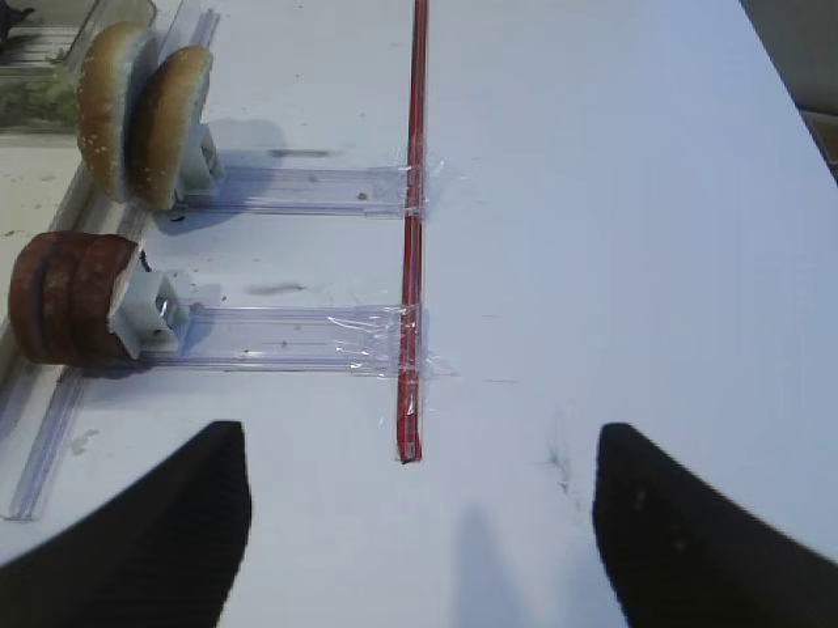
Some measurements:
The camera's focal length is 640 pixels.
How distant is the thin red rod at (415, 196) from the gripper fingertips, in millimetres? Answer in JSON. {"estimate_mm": 296}
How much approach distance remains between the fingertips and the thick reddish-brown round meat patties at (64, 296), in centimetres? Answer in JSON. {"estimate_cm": 16}
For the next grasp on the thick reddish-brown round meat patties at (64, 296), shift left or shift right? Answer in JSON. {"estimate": "left"}
